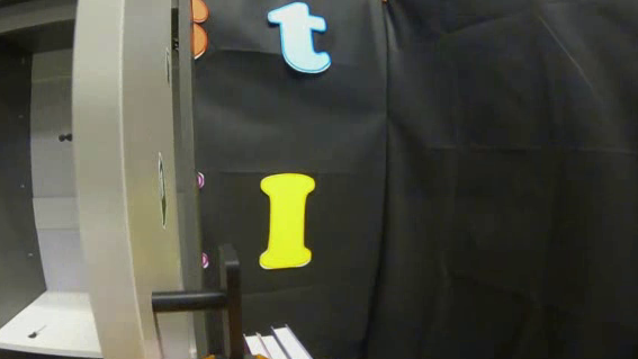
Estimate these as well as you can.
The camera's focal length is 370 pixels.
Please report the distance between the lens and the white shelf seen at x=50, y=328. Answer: 43.8 cm
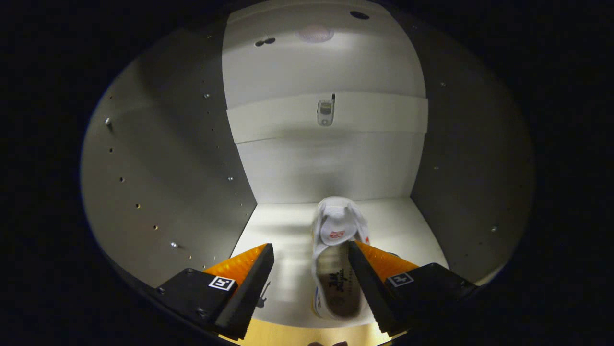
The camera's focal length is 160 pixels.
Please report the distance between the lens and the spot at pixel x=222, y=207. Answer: 21.5 cm
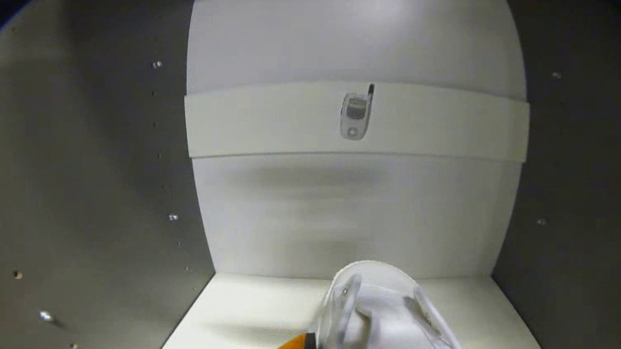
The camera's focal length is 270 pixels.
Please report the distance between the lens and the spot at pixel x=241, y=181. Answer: 26.9 cm
